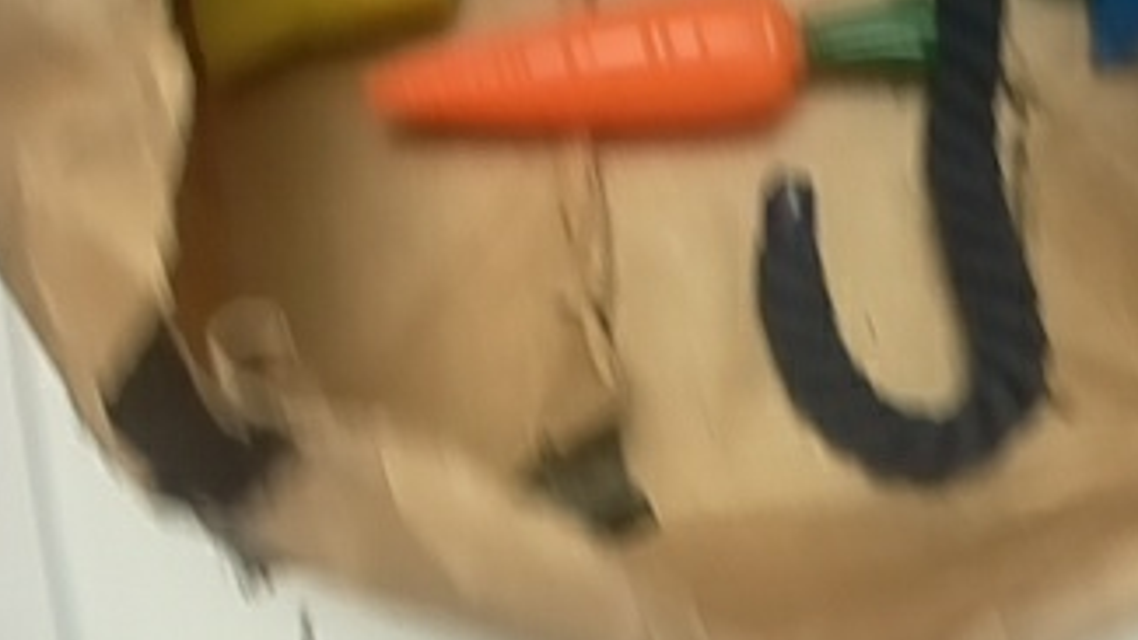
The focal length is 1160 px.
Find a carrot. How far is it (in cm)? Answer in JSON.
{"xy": [590, 64], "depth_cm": 24.8}
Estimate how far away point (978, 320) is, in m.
0.261
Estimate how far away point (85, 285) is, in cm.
15.9
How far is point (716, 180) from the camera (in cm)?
27.2
